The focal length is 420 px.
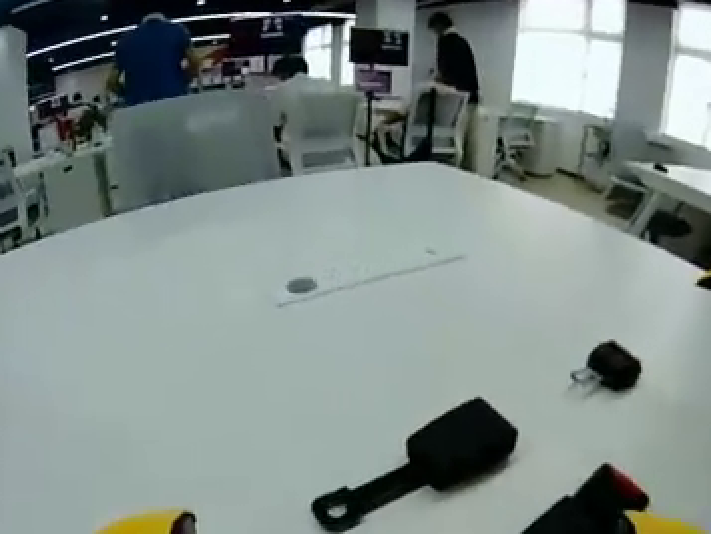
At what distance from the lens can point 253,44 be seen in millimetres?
2992

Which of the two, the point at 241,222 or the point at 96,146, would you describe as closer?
the point at 241,222

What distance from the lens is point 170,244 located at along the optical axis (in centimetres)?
69.8

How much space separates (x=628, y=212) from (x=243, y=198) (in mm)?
2127

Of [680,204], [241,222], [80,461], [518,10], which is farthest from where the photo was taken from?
[518,10]

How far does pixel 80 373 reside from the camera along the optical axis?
0.378 m

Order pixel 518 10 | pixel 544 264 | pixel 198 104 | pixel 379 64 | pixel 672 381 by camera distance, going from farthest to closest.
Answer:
pixel 518 10 > pixel 379 64 > pixel 198 104 > pixel 544 264 > pixel 672 381

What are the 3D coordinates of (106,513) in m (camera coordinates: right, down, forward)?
(-0.192, 0.172, 0.232)

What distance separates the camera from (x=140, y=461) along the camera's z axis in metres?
0.282

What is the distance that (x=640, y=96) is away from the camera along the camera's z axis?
3.433 m

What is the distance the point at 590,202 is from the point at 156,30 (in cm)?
378.1

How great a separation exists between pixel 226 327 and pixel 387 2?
6348 mm

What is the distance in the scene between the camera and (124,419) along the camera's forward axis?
32.3cm

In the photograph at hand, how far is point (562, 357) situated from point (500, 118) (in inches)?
165.59

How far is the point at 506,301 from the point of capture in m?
0.500

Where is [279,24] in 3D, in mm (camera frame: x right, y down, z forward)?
(-645, -1956, 2953)

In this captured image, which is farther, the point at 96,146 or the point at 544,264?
the point at 96,146

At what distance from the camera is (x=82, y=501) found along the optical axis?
23.8 centimetres

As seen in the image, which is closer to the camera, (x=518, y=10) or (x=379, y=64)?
(x=379, y=64)

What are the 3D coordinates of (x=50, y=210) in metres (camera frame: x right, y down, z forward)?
(-2.245, -0.487, 2.485)

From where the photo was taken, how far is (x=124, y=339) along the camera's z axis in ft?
1.429

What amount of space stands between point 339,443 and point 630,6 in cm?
512.1

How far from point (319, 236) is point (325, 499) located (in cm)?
49.6
